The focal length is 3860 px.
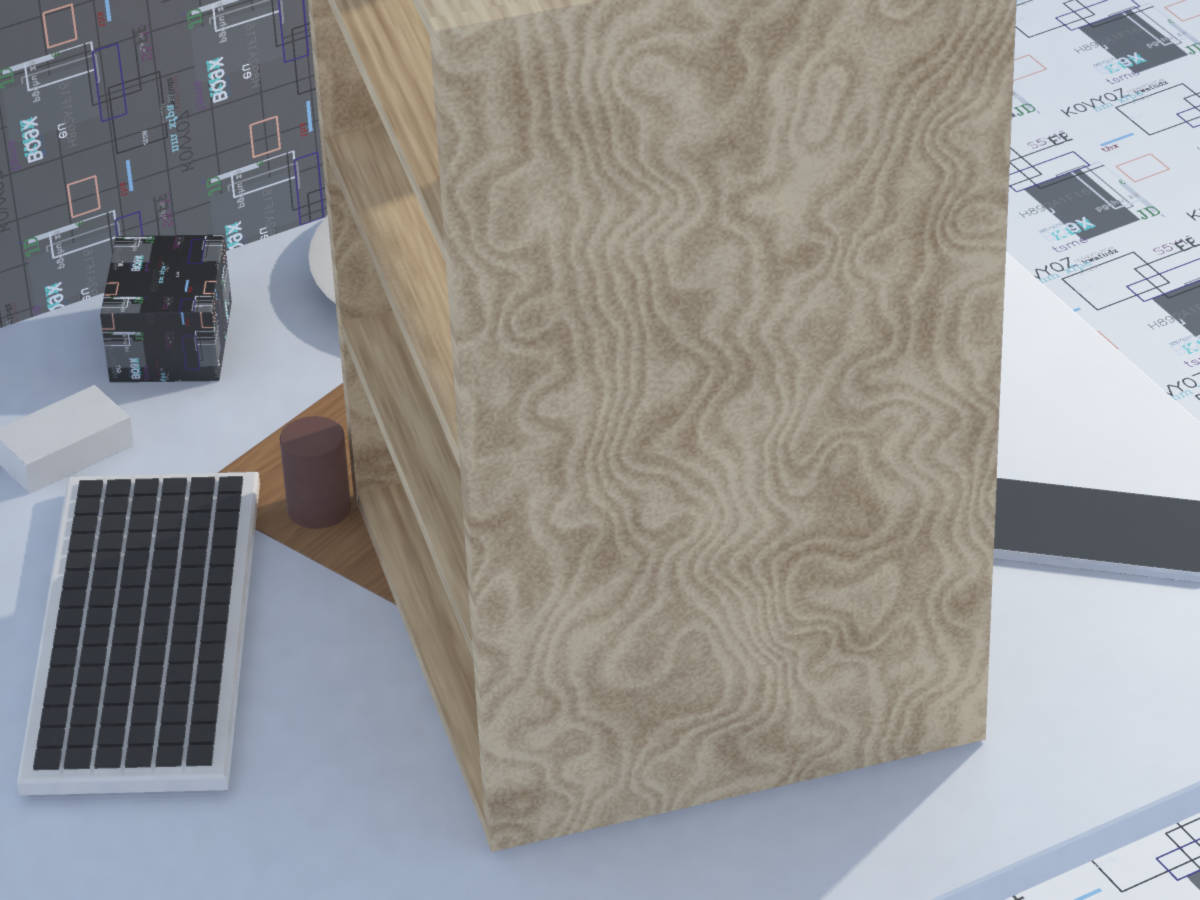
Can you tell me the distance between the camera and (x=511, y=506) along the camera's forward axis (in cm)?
218.6

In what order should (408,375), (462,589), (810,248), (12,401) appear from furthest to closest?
(12,401), (408,375), (462,589), (810,248)

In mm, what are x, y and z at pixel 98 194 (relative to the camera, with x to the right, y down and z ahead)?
(-387, -197, 2977)

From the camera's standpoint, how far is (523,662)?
226.1 centimetres

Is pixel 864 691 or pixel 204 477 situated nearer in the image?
pixel 864 691

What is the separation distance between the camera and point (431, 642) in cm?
248.0

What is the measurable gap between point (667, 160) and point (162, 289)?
2.388 feet

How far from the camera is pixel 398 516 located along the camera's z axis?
2580 millimetres

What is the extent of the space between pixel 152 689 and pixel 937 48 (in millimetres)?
698

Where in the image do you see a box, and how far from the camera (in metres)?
(166, 308), 2.694 metres

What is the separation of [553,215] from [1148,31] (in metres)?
2.655

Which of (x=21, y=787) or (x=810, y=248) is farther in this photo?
(x=21, y=787)

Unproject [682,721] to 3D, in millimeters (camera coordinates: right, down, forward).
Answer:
(50, 164, 2326)

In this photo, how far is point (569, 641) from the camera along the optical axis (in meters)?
2.261

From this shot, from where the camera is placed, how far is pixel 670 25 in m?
2.019

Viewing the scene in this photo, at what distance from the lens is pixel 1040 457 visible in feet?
8.633

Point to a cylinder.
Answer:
(315, 472)

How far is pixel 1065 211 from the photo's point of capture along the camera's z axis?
4.327 metres

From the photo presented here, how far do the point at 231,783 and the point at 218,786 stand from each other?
0.047 ft
